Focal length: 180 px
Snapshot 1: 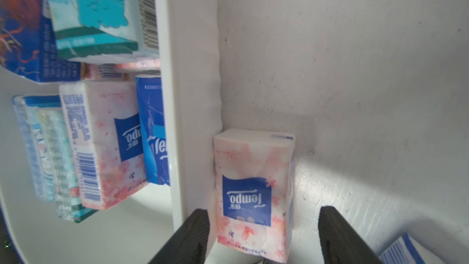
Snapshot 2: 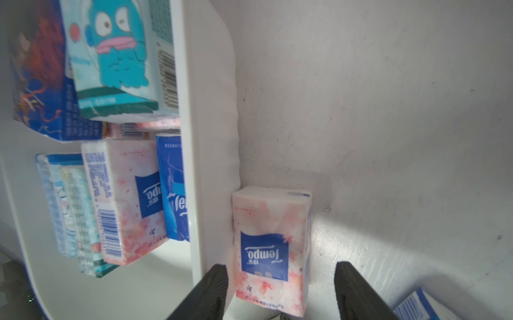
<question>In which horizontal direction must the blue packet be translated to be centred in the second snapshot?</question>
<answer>Right</answer>
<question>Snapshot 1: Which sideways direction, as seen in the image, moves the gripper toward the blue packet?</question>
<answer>Left</answer>
